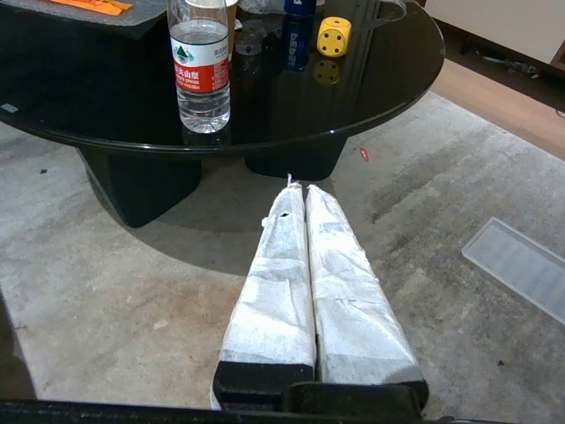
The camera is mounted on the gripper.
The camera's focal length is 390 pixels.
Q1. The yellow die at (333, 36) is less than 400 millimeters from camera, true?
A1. no

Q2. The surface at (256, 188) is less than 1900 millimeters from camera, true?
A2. yes

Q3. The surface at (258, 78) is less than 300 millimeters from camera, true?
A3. no

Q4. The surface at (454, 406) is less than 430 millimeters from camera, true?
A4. no

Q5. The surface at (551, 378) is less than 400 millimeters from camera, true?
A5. no

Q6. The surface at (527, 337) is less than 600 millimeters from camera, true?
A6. no

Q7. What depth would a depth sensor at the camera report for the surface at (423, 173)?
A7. 1148 millimeters

